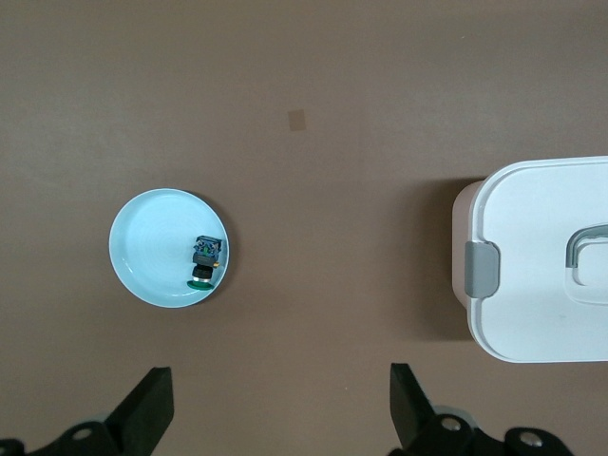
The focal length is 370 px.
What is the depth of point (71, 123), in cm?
55.4
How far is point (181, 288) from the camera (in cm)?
57.8
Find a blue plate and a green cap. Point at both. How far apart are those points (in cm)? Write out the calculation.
Blue plate: pixel (151, 251), depth ≈ 57.3 cm
Green cap: pixel (202, 261), depth ≈ 54.8 cm
Gap across the image ≈ 8.9 cm
Depth gap = 57.3 - 54.8 = 2.5 cm
Straight-line distance = √(gap across the image² + depth gap²) = √(8.9² + 2.5²) = 9.2 cm
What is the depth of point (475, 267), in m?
0.414
